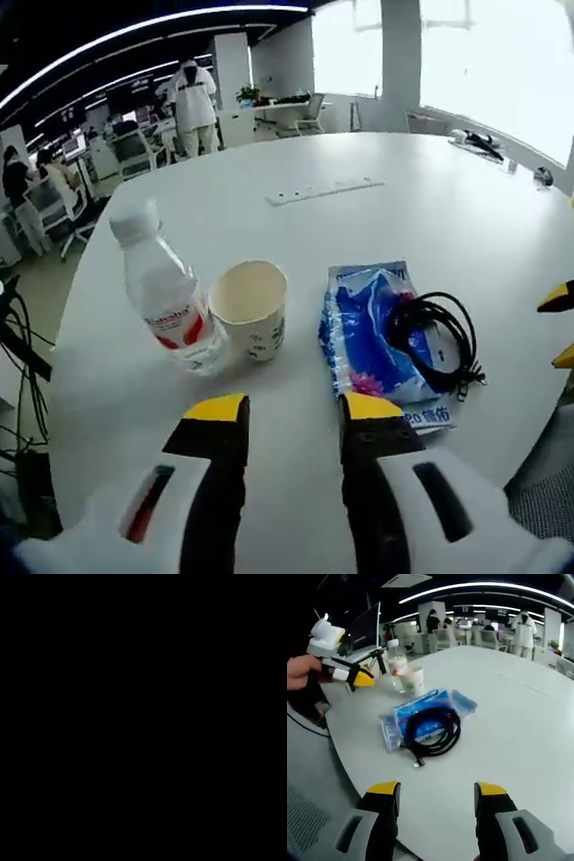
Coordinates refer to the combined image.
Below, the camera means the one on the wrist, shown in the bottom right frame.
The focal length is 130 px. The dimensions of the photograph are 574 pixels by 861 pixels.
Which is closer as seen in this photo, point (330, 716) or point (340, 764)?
point (340, 764)

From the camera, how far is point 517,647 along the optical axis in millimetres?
1831

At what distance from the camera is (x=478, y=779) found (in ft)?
0.570

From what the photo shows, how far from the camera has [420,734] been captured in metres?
0.251

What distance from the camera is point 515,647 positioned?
6.096 feet

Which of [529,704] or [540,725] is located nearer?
[540,725]

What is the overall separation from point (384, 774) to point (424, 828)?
0.116 metres

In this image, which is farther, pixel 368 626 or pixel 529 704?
pixel 368 626

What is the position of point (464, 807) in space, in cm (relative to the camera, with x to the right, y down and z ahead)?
(4.9, 12.9, 14.3)

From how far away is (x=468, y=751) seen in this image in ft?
0.709

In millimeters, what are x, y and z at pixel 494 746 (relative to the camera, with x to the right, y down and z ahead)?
(122, 55, 215)

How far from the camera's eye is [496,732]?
0.784 ft

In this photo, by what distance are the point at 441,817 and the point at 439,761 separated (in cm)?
9.7

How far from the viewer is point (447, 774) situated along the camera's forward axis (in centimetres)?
18.9

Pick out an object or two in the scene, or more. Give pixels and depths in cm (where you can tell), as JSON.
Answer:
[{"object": "grey chair seat", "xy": [303, 813]}, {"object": "cable", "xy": [431, 731]}, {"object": "cup", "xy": [414, 680], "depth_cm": 33.7}, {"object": "bottle", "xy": [395, 663], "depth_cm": 34.4}]

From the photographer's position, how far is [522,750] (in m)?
0.194

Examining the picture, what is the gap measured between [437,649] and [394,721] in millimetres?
2971

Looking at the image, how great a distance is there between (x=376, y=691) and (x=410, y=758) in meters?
0.351
